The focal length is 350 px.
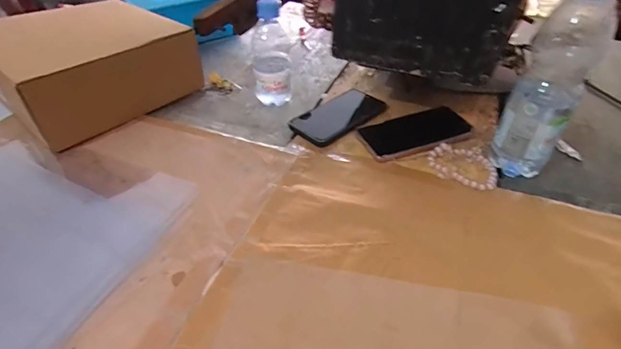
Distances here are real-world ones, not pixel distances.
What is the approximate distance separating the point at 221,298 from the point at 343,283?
118 mm

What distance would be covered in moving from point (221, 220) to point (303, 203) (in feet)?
0.31

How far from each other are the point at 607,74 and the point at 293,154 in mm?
620

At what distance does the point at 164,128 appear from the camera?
54.1cm

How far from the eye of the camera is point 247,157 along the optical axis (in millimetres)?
486

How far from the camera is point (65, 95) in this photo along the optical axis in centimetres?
48.6

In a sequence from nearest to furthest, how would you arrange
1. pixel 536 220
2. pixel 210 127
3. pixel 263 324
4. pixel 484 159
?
pixel 263 324 → pixel 536 220 → pixel 484 159 → pixel 210 127

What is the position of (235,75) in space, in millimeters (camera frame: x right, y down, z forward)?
(-147, -194, 696)

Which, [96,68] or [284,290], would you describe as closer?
[284,290]

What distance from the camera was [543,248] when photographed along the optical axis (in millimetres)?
375

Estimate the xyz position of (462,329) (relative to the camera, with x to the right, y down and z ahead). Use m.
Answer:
(0.135, 0.138, 0.314)

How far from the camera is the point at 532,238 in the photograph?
0.38 m

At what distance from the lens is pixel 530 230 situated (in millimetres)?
390

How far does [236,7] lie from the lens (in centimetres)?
65.5

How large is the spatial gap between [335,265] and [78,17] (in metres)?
0.67

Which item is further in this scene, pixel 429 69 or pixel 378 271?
pixel 429 69

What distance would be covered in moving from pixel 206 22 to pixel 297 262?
1.451ft

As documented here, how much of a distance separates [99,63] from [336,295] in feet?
1.43

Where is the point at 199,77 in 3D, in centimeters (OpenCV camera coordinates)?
(-19.6, -17.2, 62.8)

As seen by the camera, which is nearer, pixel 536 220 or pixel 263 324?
pixel 263 324

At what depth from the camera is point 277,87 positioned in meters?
0.57

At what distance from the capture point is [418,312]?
1.065ft

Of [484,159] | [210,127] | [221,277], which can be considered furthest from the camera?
[210,127]
